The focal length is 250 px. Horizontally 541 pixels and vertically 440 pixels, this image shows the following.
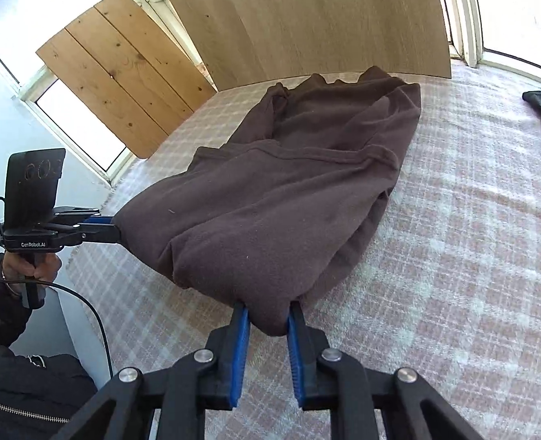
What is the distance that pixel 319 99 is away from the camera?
29.9 cm

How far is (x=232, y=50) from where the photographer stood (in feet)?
1.348

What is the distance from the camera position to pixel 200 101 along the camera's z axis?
55.3 cm

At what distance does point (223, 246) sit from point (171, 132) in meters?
0.472

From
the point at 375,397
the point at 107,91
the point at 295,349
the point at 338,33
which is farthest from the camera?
the point at 107,91

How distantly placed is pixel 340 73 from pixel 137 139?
0.436 meters

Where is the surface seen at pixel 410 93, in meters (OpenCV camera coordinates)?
(0.166, -0.155, 0.240)

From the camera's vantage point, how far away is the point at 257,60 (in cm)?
40.8

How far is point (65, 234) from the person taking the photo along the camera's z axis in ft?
0.730

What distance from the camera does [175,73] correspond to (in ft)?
1.605

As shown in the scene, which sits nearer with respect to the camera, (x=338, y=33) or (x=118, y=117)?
(x=338, y=33)

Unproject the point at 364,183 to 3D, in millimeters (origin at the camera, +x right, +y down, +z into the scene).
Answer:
(74, -30, 186)

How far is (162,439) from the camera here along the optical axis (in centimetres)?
3.6

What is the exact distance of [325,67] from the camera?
0.362 meters

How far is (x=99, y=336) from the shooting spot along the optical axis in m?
0.232

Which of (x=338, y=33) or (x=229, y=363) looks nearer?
(x=229, y=363)

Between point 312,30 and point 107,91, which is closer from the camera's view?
point 312,30

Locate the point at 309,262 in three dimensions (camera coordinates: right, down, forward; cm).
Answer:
(2.2, 2.3, 13.6)

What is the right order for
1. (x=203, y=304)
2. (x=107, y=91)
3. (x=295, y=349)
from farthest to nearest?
(x=107, y=91) > (x=203, y=304) > (x=295, y=349)

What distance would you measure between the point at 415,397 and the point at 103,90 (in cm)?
63.9

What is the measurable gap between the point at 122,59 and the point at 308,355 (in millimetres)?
638

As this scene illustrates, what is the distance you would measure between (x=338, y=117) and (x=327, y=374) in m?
0.268

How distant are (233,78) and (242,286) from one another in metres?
0.501
